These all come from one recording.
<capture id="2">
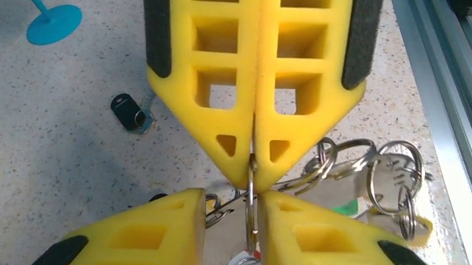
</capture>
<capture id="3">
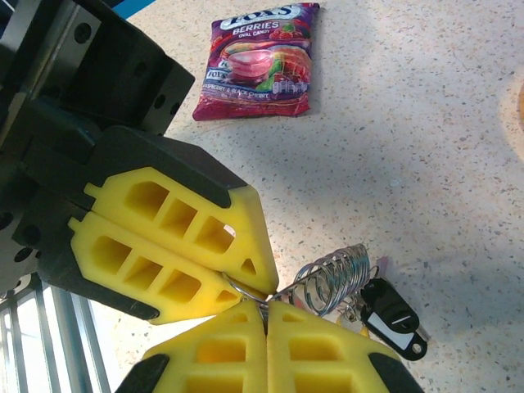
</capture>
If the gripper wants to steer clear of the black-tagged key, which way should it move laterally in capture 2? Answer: right
